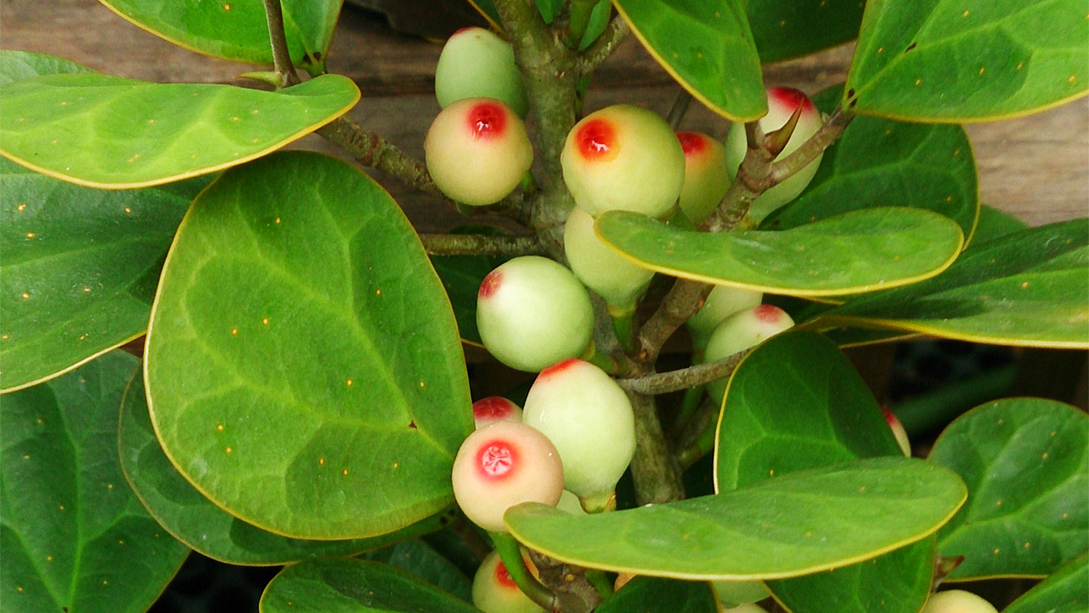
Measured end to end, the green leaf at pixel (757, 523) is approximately 4.2cm.
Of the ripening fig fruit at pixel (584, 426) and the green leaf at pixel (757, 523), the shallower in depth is the green leaf.
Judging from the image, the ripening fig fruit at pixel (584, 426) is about 1.6cm long.
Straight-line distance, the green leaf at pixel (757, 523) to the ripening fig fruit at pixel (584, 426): 3.1cm.
